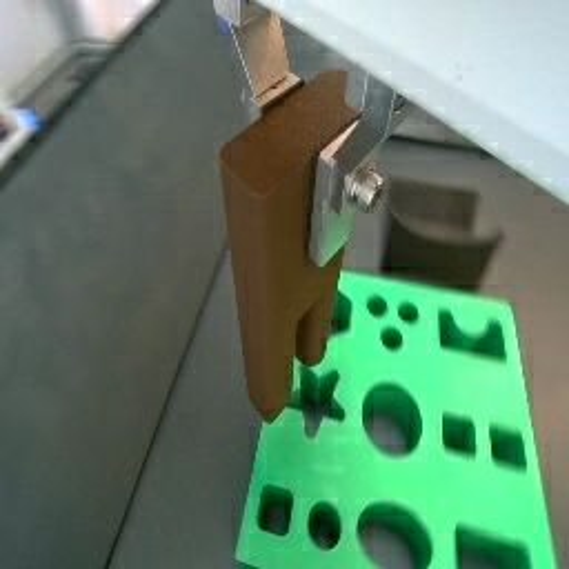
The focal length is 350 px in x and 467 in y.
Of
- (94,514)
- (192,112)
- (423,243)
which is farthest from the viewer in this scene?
(192,112)

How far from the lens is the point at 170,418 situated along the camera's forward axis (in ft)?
1.211

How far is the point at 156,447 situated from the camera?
1.164ft

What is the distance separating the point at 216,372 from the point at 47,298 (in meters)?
0.174

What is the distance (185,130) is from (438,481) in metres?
0.420

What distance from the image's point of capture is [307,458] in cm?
29.5

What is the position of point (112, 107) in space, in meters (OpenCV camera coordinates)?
(-0.189, -0.154, 0.395)

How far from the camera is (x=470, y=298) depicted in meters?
0.364

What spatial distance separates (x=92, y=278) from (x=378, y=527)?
0.322 metres

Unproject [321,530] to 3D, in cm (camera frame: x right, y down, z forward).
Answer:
(3.7, 15.8, 29.9)

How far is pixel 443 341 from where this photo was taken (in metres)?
0.372

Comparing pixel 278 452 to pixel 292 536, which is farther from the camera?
pixel 278 452

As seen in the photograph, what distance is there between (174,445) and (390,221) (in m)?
0.300

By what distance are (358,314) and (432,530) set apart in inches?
6.20

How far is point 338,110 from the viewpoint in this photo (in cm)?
13.2

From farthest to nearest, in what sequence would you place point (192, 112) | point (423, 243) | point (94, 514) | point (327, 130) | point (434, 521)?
point (192, 112) → point (423, 243) → point (94, 514) → point (434, 521) → point (327, 130)

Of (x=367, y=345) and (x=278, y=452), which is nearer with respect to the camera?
(x=278, y=452)

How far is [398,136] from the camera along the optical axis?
0.582m

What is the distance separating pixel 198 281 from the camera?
0.436 m

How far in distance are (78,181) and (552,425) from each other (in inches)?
20.22

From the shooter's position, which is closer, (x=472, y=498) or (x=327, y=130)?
(x=327, y=130)

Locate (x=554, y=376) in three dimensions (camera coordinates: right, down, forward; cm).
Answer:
(29.7, 7.2, 37.0)

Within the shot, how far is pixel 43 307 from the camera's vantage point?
0.308 m
